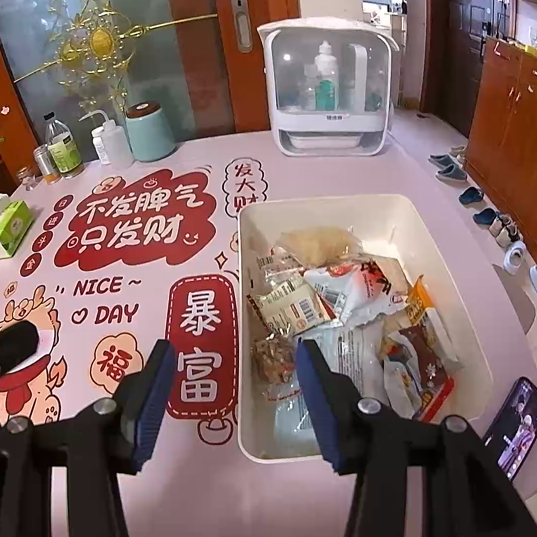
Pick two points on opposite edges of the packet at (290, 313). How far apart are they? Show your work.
Real span ~ 5.9 cm
Edge pixels: (277, 286), (300, 332)
Span in the image = sqrt((300 - 277)**2 + (332 - 286)**2) = 51 px
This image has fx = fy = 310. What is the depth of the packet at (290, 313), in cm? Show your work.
Distance from the camera = focal length * real span / span in the image = 310 * 5.9 / 51 = 35.9 cm
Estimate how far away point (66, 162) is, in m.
0.719
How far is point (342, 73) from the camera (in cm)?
50.7
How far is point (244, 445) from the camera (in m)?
0.218
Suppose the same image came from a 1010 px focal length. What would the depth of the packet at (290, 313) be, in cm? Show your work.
Distance from the camera = focal length * real span / span in the image = 1010 * 5.9 / 51 = 116.8 cm
